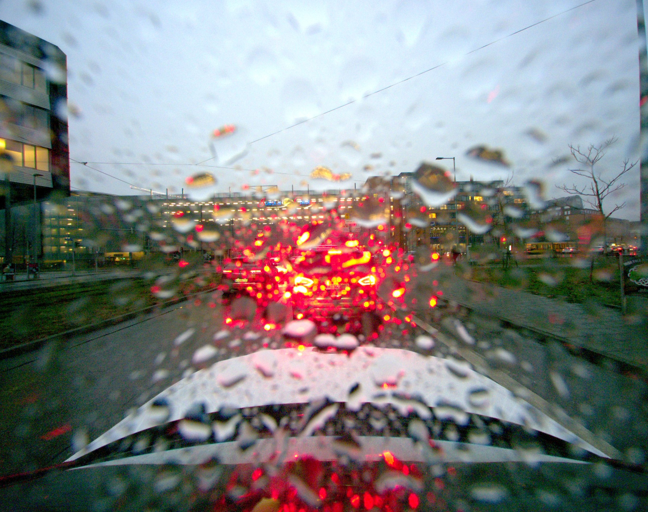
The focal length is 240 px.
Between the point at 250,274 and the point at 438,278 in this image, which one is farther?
the point at 438,278

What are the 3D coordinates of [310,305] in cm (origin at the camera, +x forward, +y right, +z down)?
(486, -36, 100)

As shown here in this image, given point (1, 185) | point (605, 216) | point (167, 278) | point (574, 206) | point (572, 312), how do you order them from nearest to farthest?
point (572, 312) → point (605, 216) → point (574, 206) → point (167, 278) → point (1, 185)

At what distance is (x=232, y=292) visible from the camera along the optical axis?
32.1ft

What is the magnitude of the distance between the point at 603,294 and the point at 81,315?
1403cm

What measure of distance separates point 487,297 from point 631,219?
347 cm

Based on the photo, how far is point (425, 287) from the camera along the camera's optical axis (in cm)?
1023

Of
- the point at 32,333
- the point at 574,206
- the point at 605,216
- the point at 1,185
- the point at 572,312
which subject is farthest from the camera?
the point at 1,185

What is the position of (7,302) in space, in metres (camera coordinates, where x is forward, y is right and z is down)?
(9.03, -11.96, 1.75)

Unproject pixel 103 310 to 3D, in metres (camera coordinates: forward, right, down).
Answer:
(6.57, -6.10, 1.51)

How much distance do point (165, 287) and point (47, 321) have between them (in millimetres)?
6522

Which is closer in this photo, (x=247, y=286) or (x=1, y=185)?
(x=247, y=286)

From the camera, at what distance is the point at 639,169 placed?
499 centimetres

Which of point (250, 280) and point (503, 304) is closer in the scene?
point (503, 304)

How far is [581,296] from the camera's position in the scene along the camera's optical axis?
22.2 feet

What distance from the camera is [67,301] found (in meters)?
8.54

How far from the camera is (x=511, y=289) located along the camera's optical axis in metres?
8.36

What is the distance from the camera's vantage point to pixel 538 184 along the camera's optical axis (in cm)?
1369

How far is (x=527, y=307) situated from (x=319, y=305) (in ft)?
17.4

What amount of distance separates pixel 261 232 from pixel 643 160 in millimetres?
25052

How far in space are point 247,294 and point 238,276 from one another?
81 centimetres

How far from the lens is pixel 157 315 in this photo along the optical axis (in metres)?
6.76

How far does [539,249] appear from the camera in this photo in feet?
198
